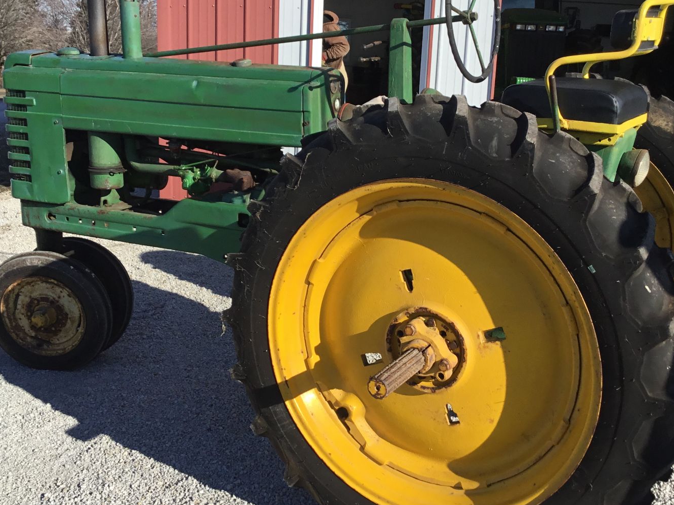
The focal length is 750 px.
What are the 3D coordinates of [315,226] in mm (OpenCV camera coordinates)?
(-60, -73, 2107)

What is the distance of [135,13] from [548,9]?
8.57m

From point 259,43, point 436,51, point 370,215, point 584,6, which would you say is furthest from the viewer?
point 584,6

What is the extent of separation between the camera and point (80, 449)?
2.78m

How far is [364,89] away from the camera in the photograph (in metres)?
11.8

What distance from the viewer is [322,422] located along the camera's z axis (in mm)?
2277

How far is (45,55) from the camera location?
345cm

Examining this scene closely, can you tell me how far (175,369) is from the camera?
3.46 m

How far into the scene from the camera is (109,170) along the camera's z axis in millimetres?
3376

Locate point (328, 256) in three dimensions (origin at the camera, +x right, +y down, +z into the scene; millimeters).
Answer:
(-25, 13, 2211)

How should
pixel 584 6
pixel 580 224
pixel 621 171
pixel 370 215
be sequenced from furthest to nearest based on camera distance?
pixel 584 6 → pixel 621 171 → pixel 370 215 → pixel 580 224

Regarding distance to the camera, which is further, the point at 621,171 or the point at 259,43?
the point at 259,43

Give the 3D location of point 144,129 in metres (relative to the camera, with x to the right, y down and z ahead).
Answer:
(-0.82, -0.53, 3.21)

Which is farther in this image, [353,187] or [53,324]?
[53,324]

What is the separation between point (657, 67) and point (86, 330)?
11301 mm

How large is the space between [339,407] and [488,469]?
484 mm

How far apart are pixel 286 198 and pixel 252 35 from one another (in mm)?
5133

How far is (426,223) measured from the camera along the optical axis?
2122mm

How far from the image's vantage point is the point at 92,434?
2900mm

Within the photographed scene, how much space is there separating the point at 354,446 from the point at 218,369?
1352mm

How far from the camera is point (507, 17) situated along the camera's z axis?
9737 millimetres

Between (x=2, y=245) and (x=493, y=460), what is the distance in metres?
4.51
